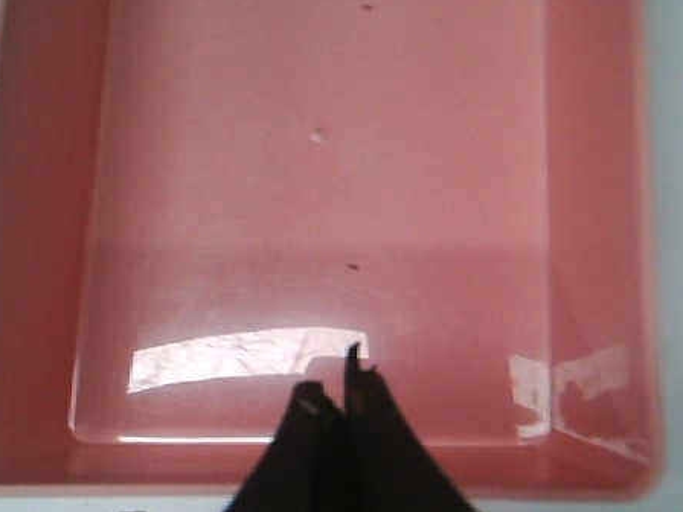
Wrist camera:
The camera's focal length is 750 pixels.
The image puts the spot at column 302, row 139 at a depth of 37 cm.
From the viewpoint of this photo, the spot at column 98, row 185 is 36 cm away.
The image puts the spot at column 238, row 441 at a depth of 34 cm.
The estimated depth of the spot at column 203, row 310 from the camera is 35 cm.
